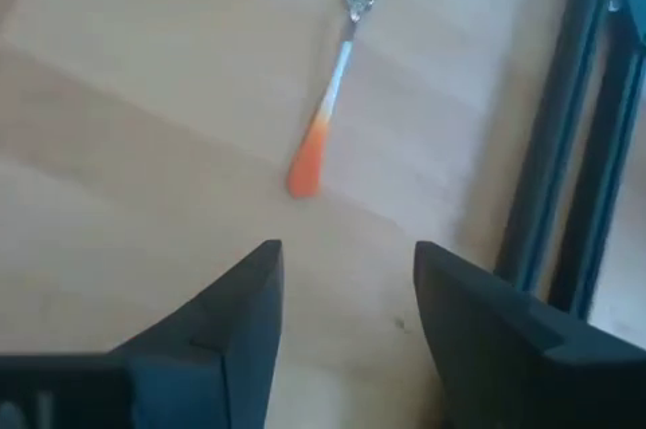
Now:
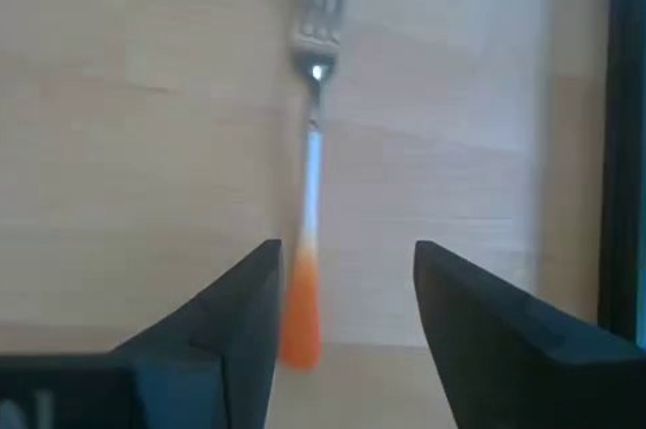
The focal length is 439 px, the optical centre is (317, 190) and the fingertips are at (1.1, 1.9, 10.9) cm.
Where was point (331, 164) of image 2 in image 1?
[352, 71]
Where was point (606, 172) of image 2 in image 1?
[529, 145]
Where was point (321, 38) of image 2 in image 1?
out of view
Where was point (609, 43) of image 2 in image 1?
[552, 58]
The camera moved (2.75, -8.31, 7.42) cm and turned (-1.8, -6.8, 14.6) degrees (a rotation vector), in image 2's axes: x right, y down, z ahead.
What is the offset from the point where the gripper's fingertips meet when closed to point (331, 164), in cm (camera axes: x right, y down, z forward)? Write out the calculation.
In image 1: (352, 71)
Lens distortion: small
Corrected for the turn = (352, 71) rotated by (1.8, 6.8, -14.6) degrees = (371, 43)
Disparity in y = 43 − 164 = -121 px
Pixels from centre = 43 − 190 = -147 px
Depth = (focal length × move down − pixels from centre × move ahead) ÷ disparity = (439 × (-8.31) − (-147) × 7.42) ÷ (-121) = (-3648.09 − (-1090.74)) ÷ (-121) = -2557.35 ÷ (-121) = 21.1 cm
Right of the camera = (x − centre x) × depth ÷ focal length = (331 − 317) × 21.1 ÷ 439 = 0.7 cm
Down from the camera = (y − centre y) × depth ÷ focal length = (164 − 190) × 21.1 ÷ 439 = -1.2 cm
From the fingertips = (right, down, depth) − fingertips = (0.7, -1.2, 21.1) − (1.1, 1.9, 10.9) = (-0.4, -3.1, 10.2) cm
Would closing now pinch that exact spot? no
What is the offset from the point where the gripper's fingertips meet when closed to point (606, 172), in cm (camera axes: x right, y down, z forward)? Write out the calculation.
In image 1: (529, 145)
Lens distortion: small
Corrected for the turn = (529, 145) rotated by (1.8, 6.8, -14.6) degrees = (576, 65)
Disparity in y = 65 − 172 = -107 px
Pixels from centre = 65 − 190 = -125 px
Depth = (focal length × move down − pixels from centre × move ahead) ÷ disparity = (439 × (-8.31) − (-125) × 7.42) ÷ (-107) = (-3648.09 − (-927.5)) ÷ (-107) = -2720.59 ÷ (-107) = 25.4 cm
Right of the camera ≈ 17.0 cm
Down from the camera ≈ -1.0 cm
From the fingertips = (right, down, depth) − fingertips = (17.0, -1.0, 25.4) − (1.1, 1.9, 10.9) = (15.9, -2.9, 14.5) cm
Would closing now pinch that exact spot? no
